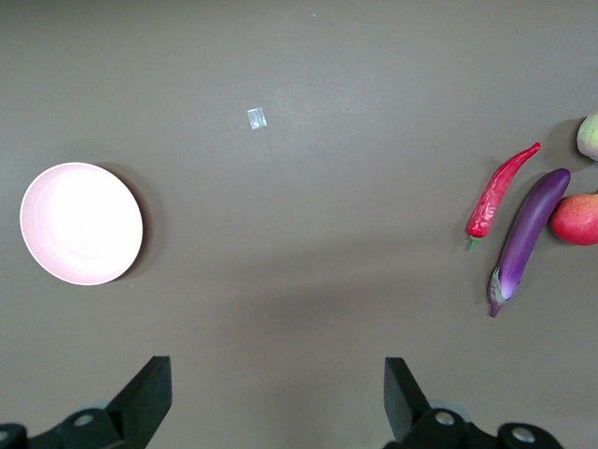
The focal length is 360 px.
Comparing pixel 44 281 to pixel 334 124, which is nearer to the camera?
pixel 334 124

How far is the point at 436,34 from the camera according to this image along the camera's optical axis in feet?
1.70

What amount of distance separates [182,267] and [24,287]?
11.15 inches

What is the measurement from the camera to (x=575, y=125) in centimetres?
53.9

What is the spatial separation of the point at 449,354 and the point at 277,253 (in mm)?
340

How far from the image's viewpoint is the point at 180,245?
0.59m

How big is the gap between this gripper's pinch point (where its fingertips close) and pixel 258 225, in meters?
0.43

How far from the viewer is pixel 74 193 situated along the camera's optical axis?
579mm

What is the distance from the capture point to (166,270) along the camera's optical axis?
0.60 m

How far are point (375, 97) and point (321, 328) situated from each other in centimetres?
37.9

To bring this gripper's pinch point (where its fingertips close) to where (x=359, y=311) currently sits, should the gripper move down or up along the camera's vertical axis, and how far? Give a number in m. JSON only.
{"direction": "down", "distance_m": 0.077}

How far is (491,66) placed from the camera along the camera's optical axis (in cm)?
52.5

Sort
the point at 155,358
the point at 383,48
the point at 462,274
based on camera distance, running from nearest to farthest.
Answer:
the point at 155,358 < the point at 383,48 < the point at 462,274

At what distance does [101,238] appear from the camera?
1.936 ft

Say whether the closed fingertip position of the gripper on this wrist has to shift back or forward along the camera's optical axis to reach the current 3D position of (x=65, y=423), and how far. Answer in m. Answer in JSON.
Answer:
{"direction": "back", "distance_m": 0.061}

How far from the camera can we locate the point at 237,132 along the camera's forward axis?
555 mm

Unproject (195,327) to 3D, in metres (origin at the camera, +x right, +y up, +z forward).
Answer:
(-0.182, -0.170, 0.620)

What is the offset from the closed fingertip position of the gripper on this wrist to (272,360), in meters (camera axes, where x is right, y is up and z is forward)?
(-0.041, -0.166, 0.461)

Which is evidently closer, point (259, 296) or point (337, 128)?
point (337, 128)

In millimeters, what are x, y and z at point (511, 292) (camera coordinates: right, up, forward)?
(324, -98, 556)

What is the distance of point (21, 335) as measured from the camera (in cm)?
63.8

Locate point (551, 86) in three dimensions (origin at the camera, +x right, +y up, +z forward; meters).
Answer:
(0.366, 0.208, 0.526)

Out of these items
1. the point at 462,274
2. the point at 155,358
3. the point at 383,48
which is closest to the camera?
the point at 155,358

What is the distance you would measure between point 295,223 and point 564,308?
464 mm

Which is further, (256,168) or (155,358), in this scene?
(256,168)

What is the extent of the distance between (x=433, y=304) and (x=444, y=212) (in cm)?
15.3

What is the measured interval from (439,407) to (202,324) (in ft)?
1.44
